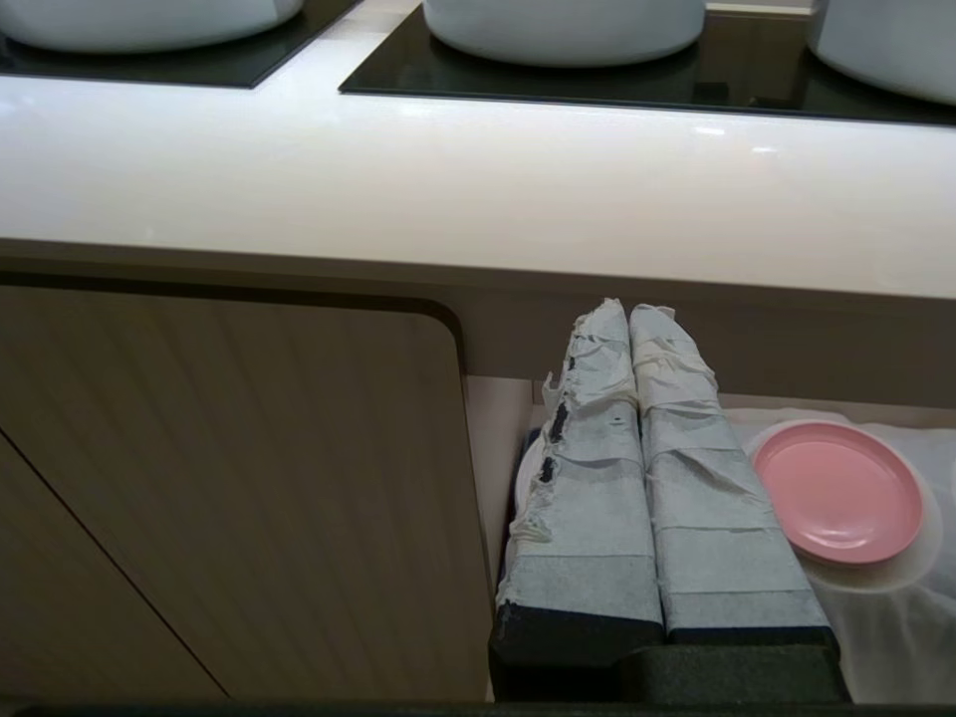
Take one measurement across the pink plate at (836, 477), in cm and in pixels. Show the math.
Real span ≈ 19.4 cm
Edges: (812, 422), (874, 562)
Apparent span = √((874 − 812)² + (562 − 422)²) = 153 px
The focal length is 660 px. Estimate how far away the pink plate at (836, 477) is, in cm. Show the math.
Depth = focal length × real span / apparent span = 660 × 19.4 / 153 = 83.7 cm
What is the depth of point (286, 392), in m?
0.50
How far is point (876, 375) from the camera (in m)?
0.46
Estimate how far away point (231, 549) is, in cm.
66.8
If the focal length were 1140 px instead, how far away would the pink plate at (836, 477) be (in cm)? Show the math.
Depth = focal length × real span / apparent span = 1140 × 19.4 / 153 = 144.5 cm
